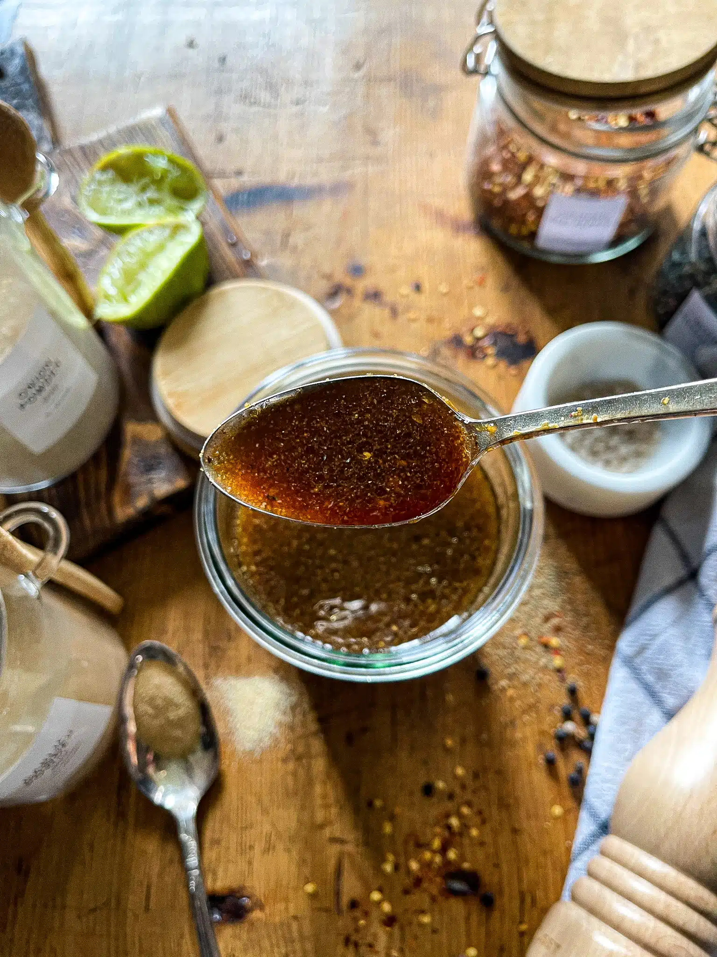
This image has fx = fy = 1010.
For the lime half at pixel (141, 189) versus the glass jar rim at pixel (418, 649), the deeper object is the lime half.
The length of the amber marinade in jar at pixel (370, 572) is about 8.1 centimetres.
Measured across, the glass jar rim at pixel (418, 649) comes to 10.4 centimetres.
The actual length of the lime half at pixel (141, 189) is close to 4.6 centimetres.
